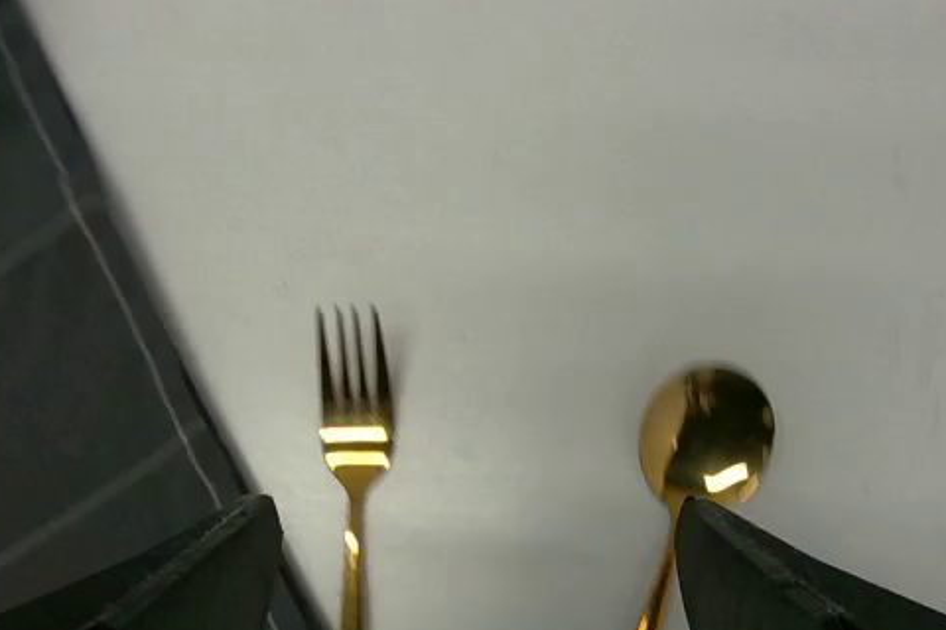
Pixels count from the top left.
Is the horizontal gap from the spoon located at column 708, row 426 to the left edge bigger than half the image width?
(A) yes
(B) no
(A) yes
In a pixel editor, which arrow, left or right, would you hold to drag a marker placed on the gold fork located at column 357, row 418 over to the spoon located at column 708, row 426?
(A) left
(B) right
(B) right
Where would the grey cloth placemat located at column 34, row 438 land, bottom or top, once the image is given a quarter-turn counterclockwise?
(A) bottom
(B) top
(A) bottom
